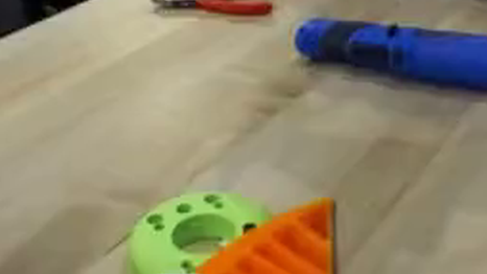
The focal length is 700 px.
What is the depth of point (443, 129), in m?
0.56
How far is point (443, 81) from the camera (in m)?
0.61
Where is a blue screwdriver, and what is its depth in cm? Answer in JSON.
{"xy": [451, 58], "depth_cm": 59.6}
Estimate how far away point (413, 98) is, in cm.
60.3
